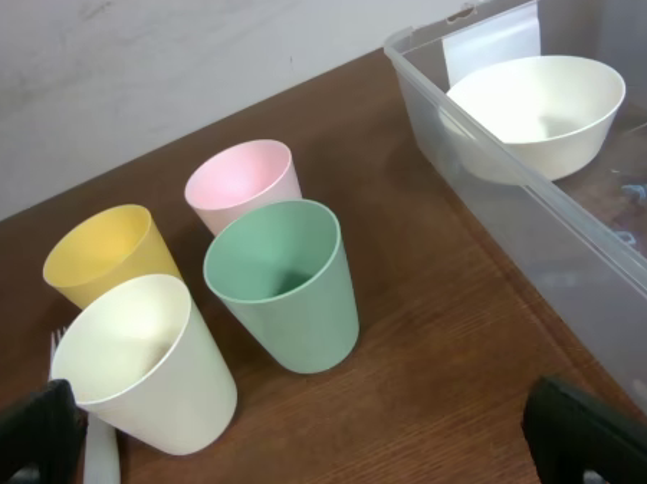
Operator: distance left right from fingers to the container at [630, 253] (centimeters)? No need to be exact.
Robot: Around 12 cm to the right.
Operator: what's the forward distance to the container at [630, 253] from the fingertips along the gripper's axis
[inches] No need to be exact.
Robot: Still 3 in.
